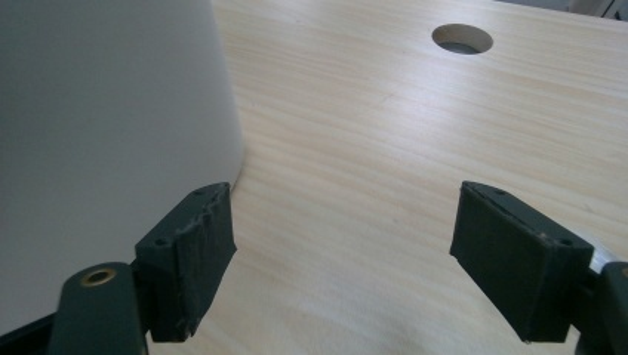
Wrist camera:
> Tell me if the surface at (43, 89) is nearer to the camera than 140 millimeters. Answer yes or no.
Yes.
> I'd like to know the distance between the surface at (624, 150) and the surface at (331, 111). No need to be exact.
I get 18 centimeters.
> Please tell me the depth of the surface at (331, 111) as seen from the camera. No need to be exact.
About 22 centimeters.
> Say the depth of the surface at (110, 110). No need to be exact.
Its depth is about 10 centimeters.
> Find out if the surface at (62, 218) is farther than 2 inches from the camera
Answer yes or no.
Yes.
